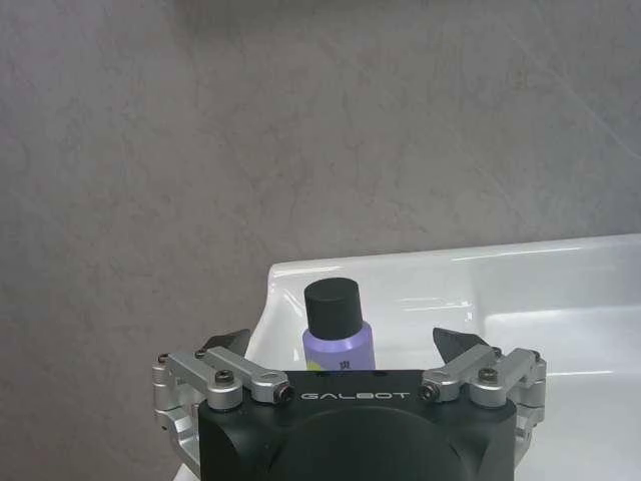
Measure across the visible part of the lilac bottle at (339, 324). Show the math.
Real size: about 3.4 cm
Edge pixels: (308, 327), (364, 322)
Size in pixels = sqrt((364 - 308)^2 + (327 - 322)^2) = 56 px
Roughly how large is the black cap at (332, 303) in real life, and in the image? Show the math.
Real size: about 3.8 cm
Edge pixels: (329, 279), (337, 338)
Size in pixels = sqrt((337 - 329)^2 + (338 - 279)^2) = 60 px
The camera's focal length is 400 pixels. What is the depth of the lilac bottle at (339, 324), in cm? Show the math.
Depth = focal length * real size / size in pixels = 400 * 3.4 / 56 = 24.3 cm
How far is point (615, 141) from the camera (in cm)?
37.0
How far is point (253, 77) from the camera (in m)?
0.39
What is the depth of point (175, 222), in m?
0.45
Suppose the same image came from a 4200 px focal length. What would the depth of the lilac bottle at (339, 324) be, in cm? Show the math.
Depth = focal length * real size / size in pixels = 4200 * 3.4 / 56 = 255.0 cm
